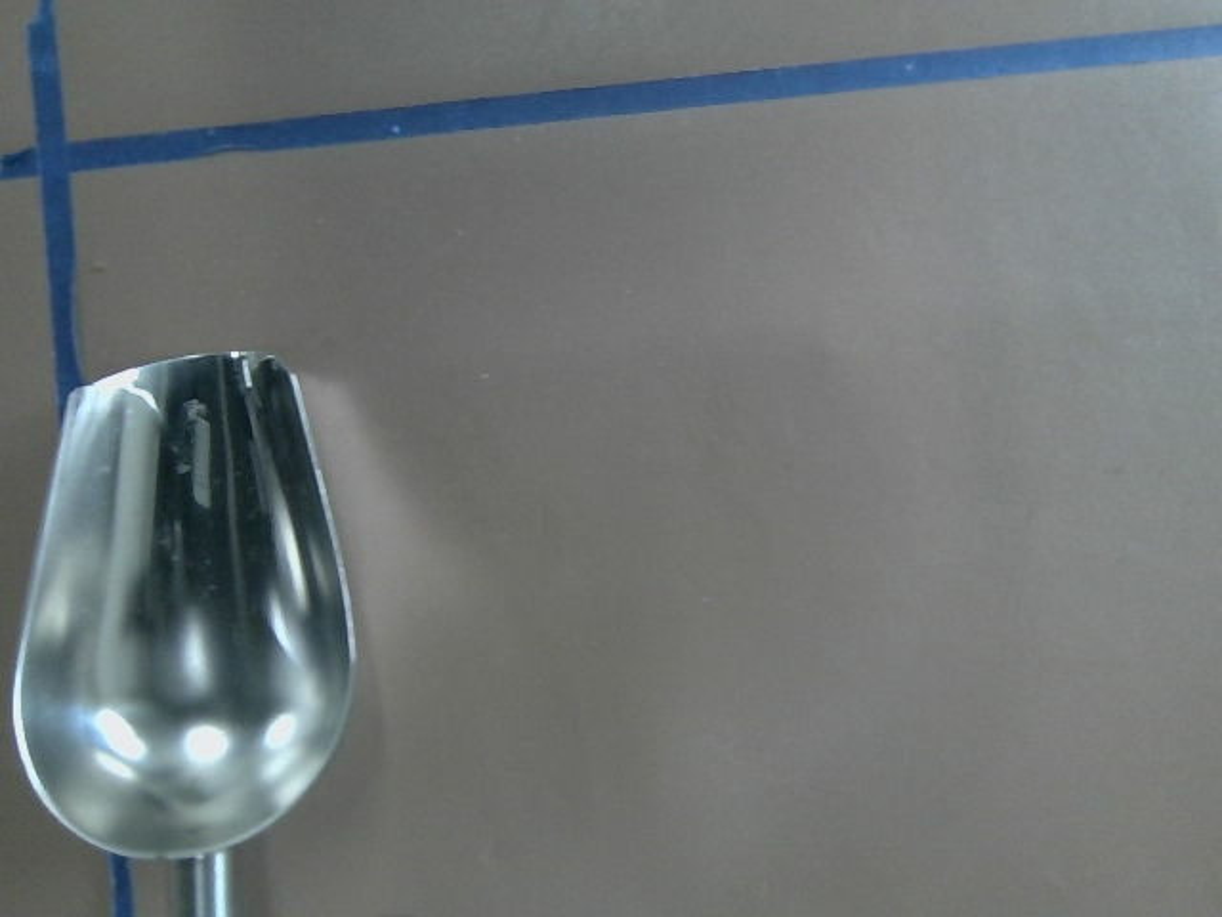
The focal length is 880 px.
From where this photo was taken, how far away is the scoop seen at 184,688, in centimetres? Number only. 26.3
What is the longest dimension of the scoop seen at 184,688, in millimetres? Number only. 158
